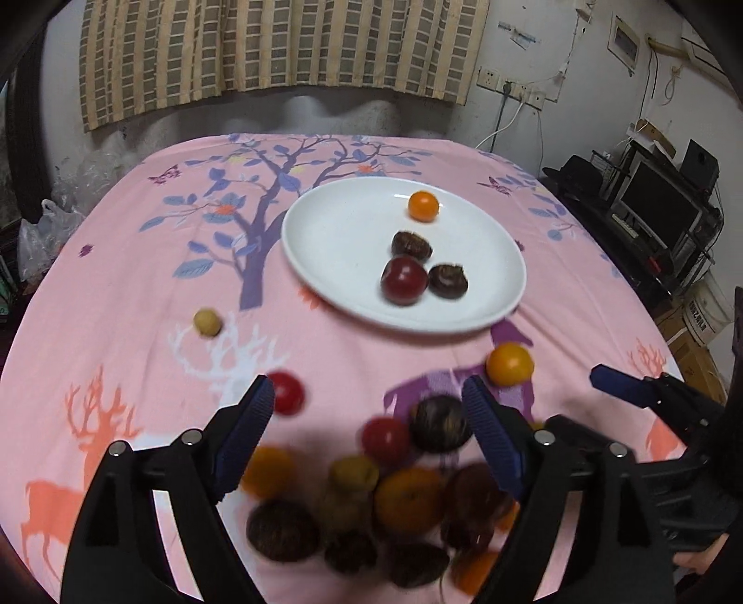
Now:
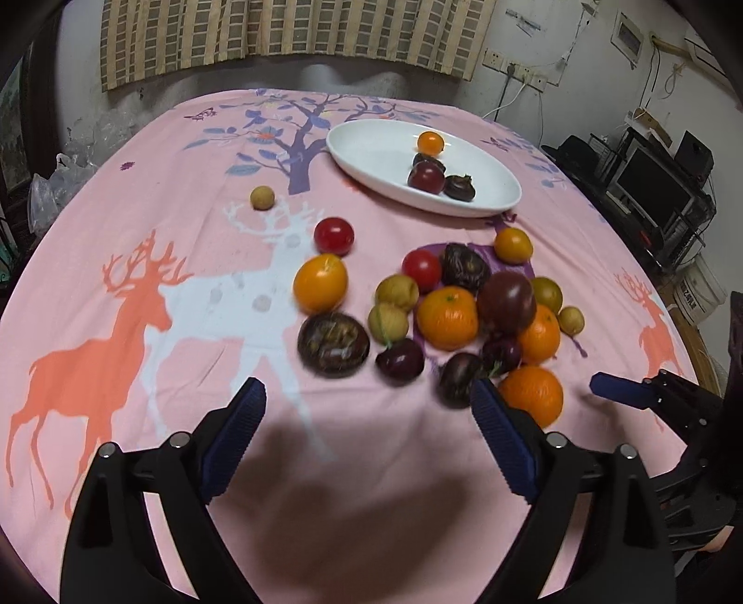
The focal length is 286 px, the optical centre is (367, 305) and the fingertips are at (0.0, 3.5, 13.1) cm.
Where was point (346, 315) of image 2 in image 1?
[295, 504]
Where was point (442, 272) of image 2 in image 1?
[411, 435]
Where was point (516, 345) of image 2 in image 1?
[485, 533]
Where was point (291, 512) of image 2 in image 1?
out of view
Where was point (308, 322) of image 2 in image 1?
[254, 514]
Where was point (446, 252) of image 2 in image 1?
[418, 410]
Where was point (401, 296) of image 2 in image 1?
[356, 485]
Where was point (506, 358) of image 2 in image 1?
[473, 546]
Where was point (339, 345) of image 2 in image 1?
[284, 547]
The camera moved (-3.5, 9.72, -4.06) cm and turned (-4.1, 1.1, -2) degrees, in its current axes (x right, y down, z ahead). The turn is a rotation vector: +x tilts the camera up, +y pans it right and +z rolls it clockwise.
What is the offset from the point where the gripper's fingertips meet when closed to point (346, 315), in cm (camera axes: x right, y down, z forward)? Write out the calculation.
In image 1: (295, 504)
Lens distortion: too large to triangulate
Depth ≈ 16.8 cm
Right of the camera = (x - centre x) · depth / focal length = (346 - 367) · 16.8 / 286 = -1.2 cm
Down from the camera = (y - centre y) · depth / focal length = (315 - 305) · 16.8 / 286 = 0.6 cm
From the fingertips = (right, down, depth) - fingertips = (-1.2, 0.6, 16.8) - (0.0, 3.5, 13.1) = (-1.2, -2.9, 3.7) cm
Between the fingers? no
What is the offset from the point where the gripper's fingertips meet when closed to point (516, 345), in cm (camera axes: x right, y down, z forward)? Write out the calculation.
In image 1: (485, 533)
Lens distortion: too large to triangulate
Depth ≈ 16.4 cm
Right of the camera ≈ 9.5 cm
Down from the camera ≈ 2.6 cm
From the fingertips = (right, down, depth) - fingertips = (9.5, 2.6, 16.4) - (0.0, 3.5, 13.1) = (9.5, -0.9, 3.3) cm
Between the fingers? no
